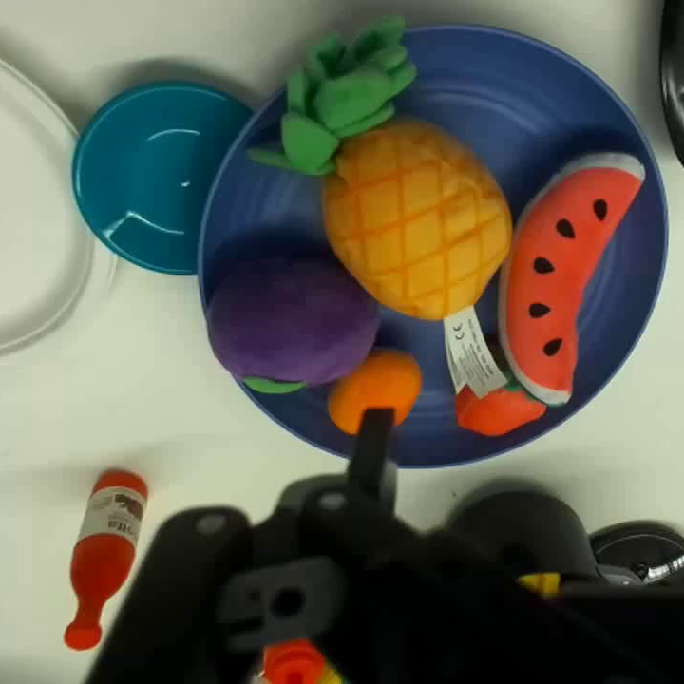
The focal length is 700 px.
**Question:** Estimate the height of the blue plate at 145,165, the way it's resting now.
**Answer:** Its top is 2.1 cm up.

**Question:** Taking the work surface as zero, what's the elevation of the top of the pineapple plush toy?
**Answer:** It reaches 8.3 cm.

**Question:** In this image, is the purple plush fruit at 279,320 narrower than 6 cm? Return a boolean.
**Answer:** False

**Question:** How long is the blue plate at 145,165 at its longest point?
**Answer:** I'd guess 9.1 cm.

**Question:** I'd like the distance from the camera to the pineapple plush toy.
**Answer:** Roughly 30.1 cm from the viewpoint.

